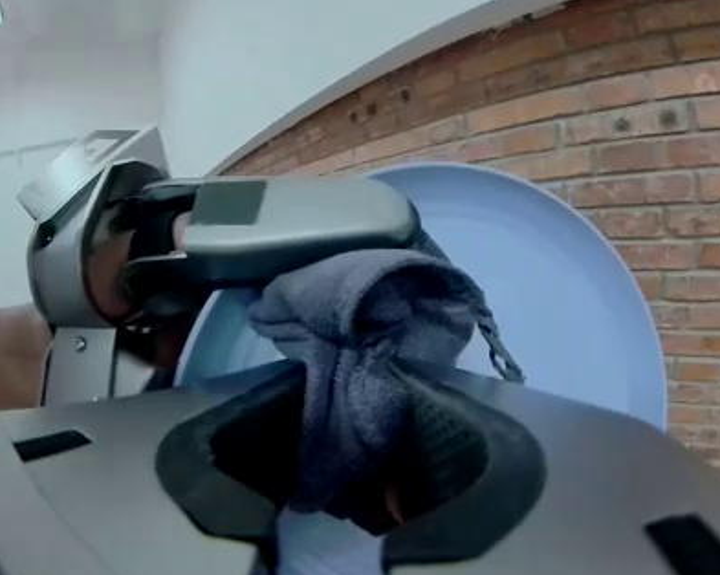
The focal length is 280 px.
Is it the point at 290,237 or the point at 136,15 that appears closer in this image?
the point at 290,237

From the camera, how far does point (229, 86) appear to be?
0.94 meters

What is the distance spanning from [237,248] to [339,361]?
54 mm

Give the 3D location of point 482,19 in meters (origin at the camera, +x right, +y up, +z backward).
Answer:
(0.242, 0.480, -0.335)

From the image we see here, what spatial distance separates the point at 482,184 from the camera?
0.15 meters

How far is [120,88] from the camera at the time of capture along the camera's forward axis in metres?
1.66

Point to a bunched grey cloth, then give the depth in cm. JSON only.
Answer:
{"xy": [374, 352], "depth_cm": 10.6}

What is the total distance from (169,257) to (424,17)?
1.939ft

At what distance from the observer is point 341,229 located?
88 mm

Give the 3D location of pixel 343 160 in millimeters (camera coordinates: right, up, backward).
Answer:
(-55, 427, -863)

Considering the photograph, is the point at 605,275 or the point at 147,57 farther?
the point at 147,57

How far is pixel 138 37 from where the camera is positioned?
5.077ft

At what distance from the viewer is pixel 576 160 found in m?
0.42

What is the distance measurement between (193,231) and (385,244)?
66 millimetres

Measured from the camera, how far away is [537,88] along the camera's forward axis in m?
0.41

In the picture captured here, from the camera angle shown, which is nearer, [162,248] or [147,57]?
[162,248]

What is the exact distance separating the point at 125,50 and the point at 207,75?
1917 mm

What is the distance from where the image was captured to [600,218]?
436 mm
